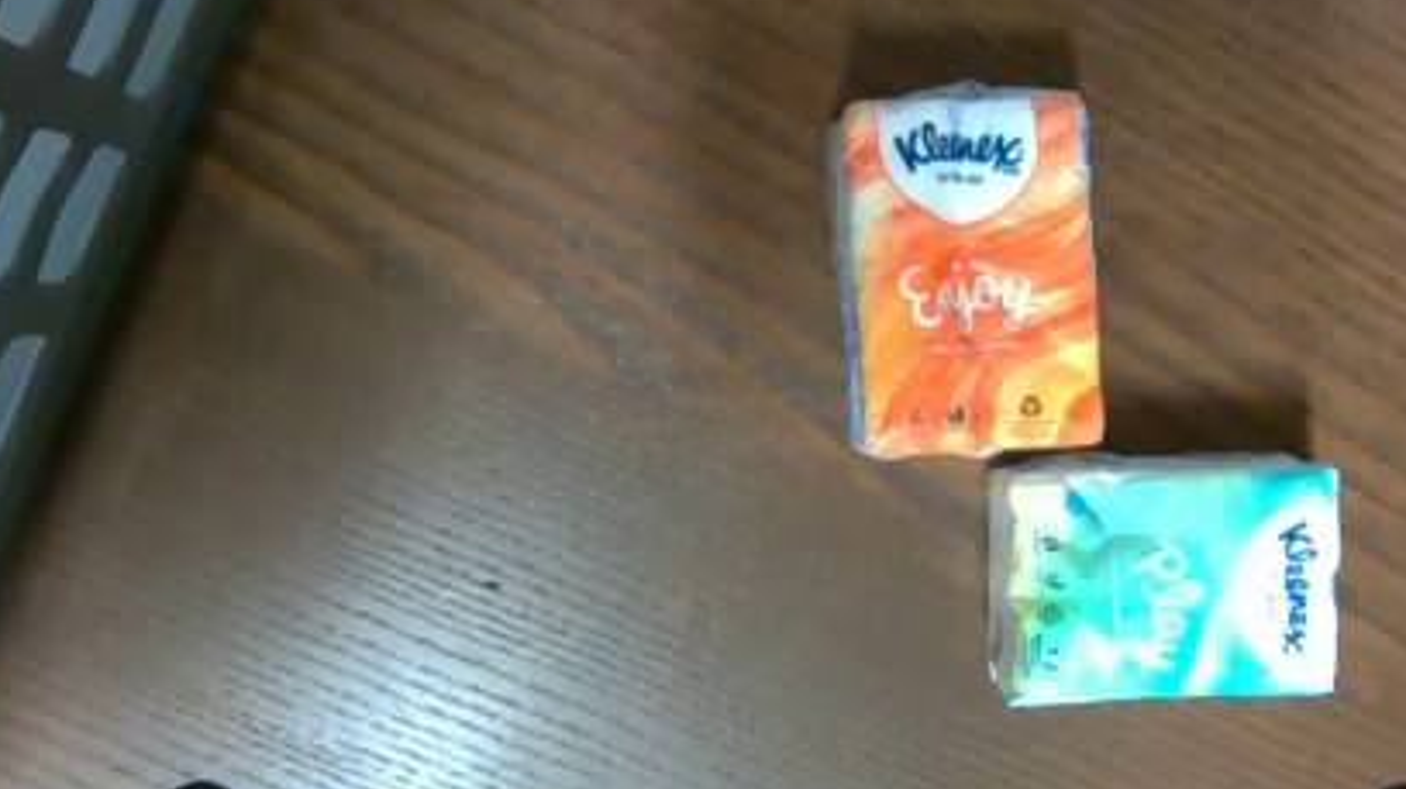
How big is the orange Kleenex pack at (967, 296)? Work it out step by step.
True span ≈ 7.6 cm
Edge pixels: (956, 88), (976, 456)
Span in pixels = √((976 - 956)² + (456 - 88)²) = 369 px
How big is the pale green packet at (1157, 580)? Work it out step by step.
True span ≈ 7.3 cm
Edge pixels: (994, 580), (1331, 580)
Span in pixels = 1331 - 994 = 337 px
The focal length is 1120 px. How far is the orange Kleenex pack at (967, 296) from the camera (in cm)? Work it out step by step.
Depth = focal length · true span / span in pixels = 1120 · 7.6 / 369 = 23.1 cm
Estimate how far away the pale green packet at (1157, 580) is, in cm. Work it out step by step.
Depth = focal length · true span / span in pixels = 1120 · 7.3 / 337 = 24.3 cm
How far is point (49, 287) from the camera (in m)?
0.205
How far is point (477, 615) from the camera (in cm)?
25.8
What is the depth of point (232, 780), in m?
0.257
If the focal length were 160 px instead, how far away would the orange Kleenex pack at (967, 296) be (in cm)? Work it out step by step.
Depth = focal length · true span / span in pixels = 160 · 7.6 / 369 = 3.3 cm
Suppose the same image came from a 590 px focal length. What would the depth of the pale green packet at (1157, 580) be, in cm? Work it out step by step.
Depth = focal length · true span / span in pixels = 590 · 7.3 / 337 = 12.8 cm
